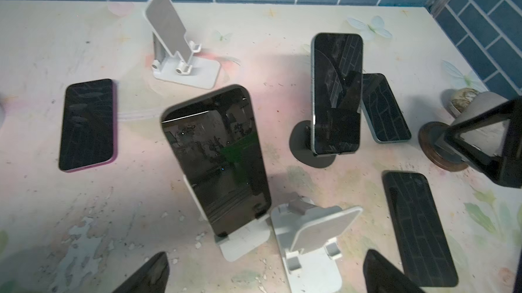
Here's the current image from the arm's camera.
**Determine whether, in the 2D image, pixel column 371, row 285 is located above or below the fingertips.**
below

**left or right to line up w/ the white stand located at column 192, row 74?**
left

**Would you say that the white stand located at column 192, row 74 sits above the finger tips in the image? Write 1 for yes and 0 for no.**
1

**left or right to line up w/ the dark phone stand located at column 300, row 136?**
right

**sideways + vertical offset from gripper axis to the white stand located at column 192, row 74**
0.13 meters left, 0.03 meters up

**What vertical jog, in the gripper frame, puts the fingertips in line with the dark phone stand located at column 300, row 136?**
0.05 meters down

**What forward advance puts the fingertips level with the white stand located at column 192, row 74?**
0.32 meters

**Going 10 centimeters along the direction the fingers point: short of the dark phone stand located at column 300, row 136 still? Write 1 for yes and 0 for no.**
1

